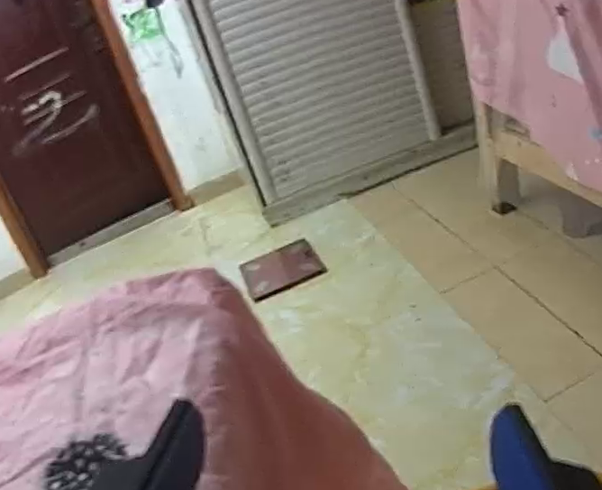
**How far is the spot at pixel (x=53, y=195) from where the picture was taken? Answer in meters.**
2.563

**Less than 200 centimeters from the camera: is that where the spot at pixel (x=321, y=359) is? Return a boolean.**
True

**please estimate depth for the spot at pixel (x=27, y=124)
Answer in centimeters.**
240.8

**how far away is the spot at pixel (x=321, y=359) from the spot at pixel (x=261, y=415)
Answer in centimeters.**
116.1

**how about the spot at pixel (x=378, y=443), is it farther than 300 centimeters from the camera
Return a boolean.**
False

